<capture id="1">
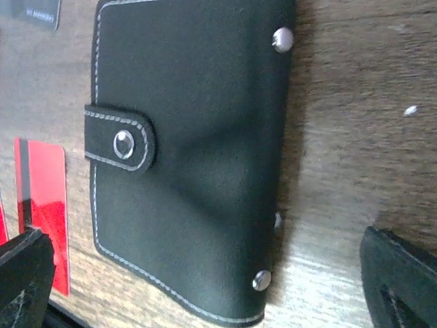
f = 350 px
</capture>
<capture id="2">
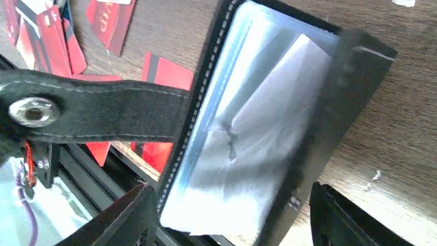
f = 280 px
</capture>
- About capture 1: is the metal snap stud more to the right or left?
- Left
